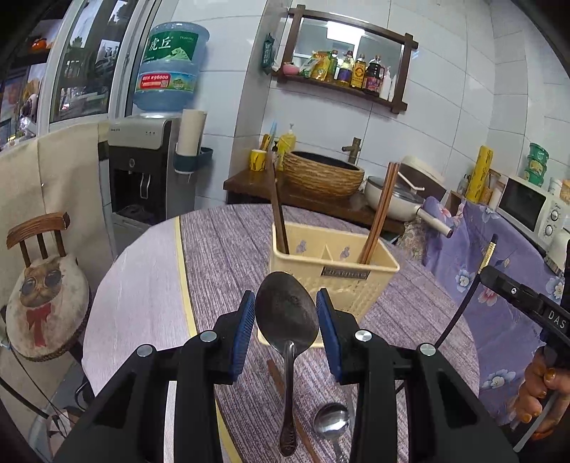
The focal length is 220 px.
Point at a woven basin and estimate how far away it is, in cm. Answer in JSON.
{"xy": [321, 175], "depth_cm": 82.6}
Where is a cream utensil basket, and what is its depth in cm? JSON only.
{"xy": [335, 274], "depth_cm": 21.3}
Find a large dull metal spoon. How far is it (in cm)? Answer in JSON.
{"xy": [287, 306], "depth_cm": 11.0}
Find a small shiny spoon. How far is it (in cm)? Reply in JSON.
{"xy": [331, 422], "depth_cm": 17.0}
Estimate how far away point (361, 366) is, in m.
0.06
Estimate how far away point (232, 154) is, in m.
0.88
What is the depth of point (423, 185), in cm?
91.3
